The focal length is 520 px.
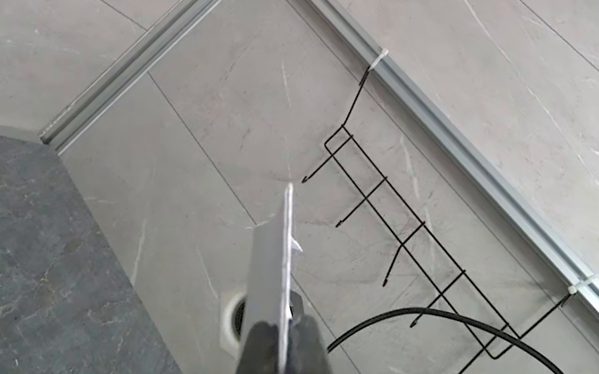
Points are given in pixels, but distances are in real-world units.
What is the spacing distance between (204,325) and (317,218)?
0.22m

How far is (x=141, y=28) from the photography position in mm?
816

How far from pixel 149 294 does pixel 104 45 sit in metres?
0.37

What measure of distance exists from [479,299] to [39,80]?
0.68 meters

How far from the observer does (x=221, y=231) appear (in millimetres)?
831

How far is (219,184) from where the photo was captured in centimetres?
83.5

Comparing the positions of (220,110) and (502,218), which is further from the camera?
(220,110)

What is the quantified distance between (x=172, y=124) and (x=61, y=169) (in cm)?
18.0

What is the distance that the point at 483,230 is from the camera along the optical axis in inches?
29.40

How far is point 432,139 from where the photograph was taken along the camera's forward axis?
0.76m

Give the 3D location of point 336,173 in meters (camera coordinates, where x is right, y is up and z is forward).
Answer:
(0.054, 0.025, 0.794)

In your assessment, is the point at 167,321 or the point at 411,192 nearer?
the point at 411,192

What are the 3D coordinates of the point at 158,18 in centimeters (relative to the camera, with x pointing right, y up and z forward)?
(-23.5, 26.3, 82.4)

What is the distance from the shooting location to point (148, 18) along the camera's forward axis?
0.80 metres

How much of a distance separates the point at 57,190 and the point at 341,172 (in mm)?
415

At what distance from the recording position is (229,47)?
2.753 ft

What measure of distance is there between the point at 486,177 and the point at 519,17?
228 mm

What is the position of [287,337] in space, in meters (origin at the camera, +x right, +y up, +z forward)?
(-0.002, -0.022, 0.094)

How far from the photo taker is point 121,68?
84.9cm

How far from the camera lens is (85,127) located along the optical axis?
2.877 ft
